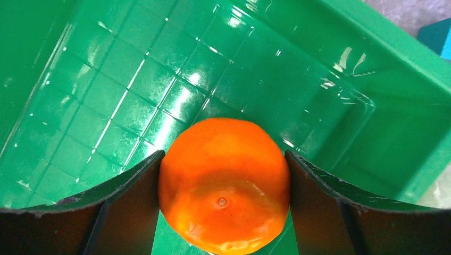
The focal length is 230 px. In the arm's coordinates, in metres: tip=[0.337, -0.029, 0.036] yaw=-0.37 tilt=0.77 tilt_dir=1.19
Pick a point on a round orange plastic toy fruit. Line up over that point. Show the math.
Round orange plastic toy fruit: pixel (224, 180)
Going straight down, the gripper lands at: (226, 156)
Error right in the image: about -0.001 m
Error up in the image: about -0.001 m
Image right, in the arm's axes = (cos(yaw), sin(yaw)) = (cos(-0.37), sin(-0.37)) = (0.932, -0.362)
Image up, in the arm's axes = (-sin(yaw), cos(yaw)) = (0.362, 0.932)
Move = error right * image right + error up * image up = -0.001 * (0.932, -0.362) + (-0.001) * (0.362, 0.932) = (-0.001, -0.001) m
Target = tip + move = (0.337, -0.029) + (-0.001, -0.001) = (0.336, -0.030) m
Length of the move = sqrt((-0.001)^2 + (-0.001)^2) = 0.001 m
Lined up already (within 0.02 m)? 0.001 < 0.02, so yes
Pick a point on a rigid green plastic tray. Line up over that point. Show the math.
Rigid green plastic tray: pixel (123, 68)
Going straight down, the gripper lands at: (226, 156)
Error right in the image: about -0.074 m
Error up in the image: about 0.059 m
Image right, in the arm's axes = (cos(yaw), sin(yaw)) = (cos(-0.37), sin(-0.37)) = (0.932, -0.362)
Image up, in the arm's axes = (-sin(yaw), cos(yaw)) = (0.362, 0.932)
Move = error right * image right + error up * image up = -0.074 * (0.932, -0.362) + 0.059 * (0.362, 0.932) = (-0.048, 0.082) m
Target = tip + move = (0.337, -0.029) + (-0.048, 0.082) = (0.289, 0.053) m
Length of the move = sqrt((-0.048)^2 + 0.082^2) = 0.095 m
Lined up already (within 0.02 m)? 0.095 >= 0.02, so no
